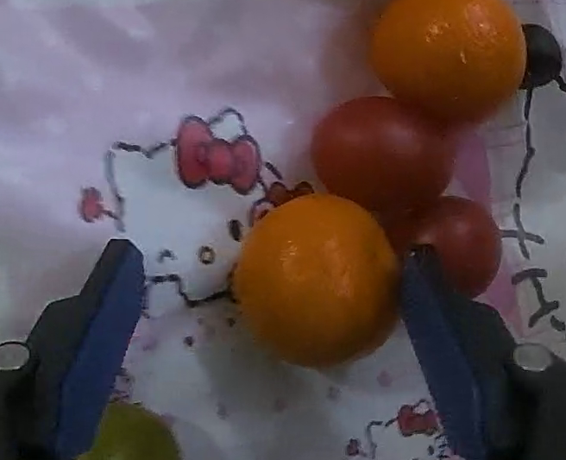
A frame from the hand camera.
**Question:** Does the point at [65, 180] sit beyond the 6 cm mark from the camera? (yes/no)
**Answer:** yes

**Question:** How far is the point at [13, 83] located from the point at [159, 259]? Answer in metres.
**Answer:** Around 0.058 m, point to point.

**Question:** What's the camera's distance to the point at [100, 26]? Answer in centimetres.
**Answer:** Looks like 12.5 cm.

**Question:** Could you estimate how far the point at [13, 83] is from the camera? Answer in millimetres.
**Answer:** It's roughly 117 mm from the lens.

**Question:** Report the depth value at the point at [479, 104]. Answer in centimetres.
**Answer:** 12.7 cm or so.

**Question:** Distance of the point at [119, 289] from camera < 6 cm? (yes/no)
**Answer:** no

